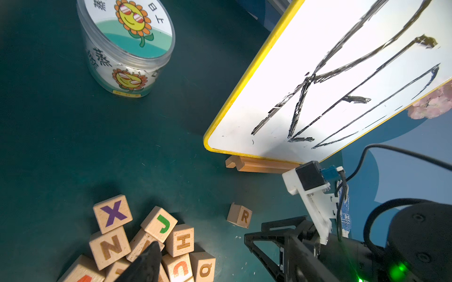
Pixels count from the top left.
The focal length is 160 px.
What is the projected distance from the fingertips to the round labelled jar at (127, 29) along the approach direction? 117 millimetres
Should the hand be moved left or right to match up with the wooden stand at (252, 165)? Right
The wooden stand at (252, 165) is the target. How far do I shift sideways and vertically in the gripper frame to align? 48 millimetres right; 47 millimetres down
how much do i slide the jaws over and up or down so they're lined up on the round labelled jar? 88 millimetres left; 118 millimetres up
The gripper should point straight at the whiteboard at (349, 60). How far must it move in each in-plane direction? 133 millimetres right; 95 millimetres up
